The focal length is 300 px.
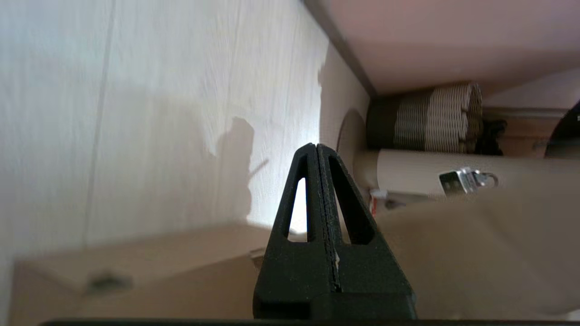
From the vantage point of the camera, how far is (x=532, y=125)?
145.3cm

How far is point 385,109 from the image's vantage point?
126.9 cm

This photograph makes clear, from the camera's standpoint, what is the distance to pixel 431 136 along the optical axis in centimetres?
115.1

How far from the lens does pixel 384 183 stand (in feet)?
3.694

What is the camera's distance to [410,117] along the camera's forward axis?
1.193 metres

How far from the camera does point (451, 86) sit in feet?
3.770
